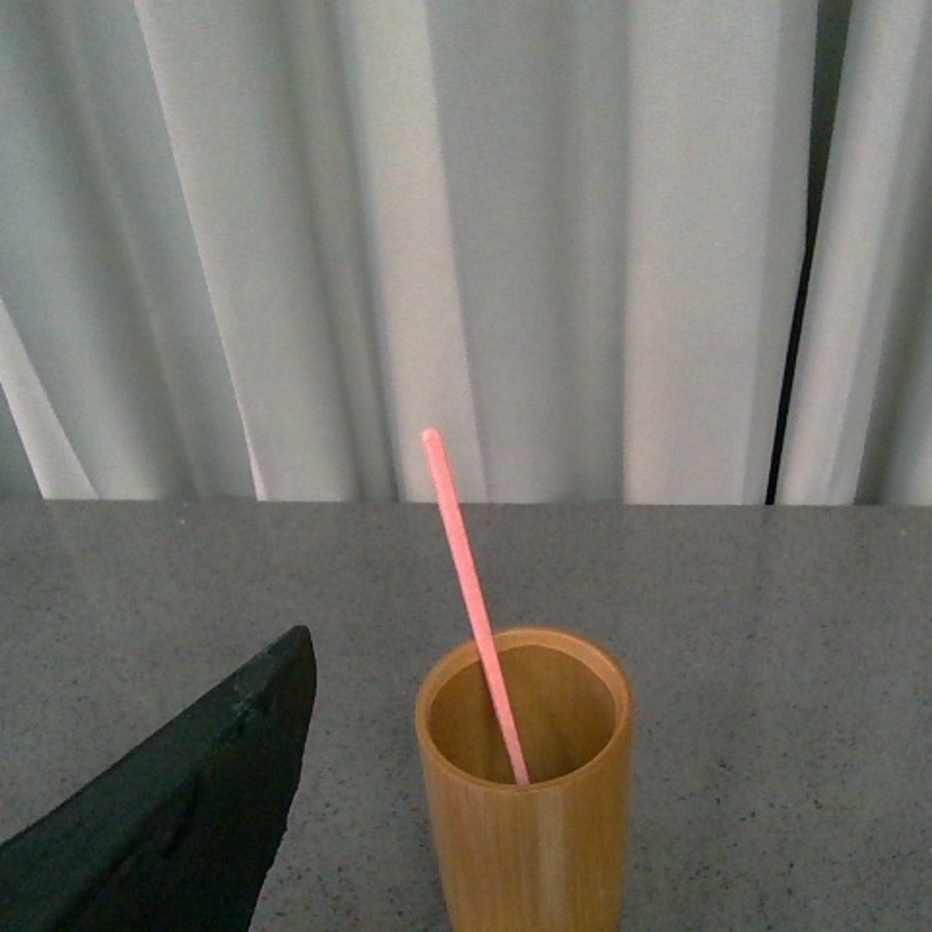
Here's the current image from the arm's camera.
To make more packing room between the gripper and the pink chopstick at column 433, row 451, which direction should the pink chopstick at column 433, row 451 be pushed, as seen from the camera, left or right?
Left

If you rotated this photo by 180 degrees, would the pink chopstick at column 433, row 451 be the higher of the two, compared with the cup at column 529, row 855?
No

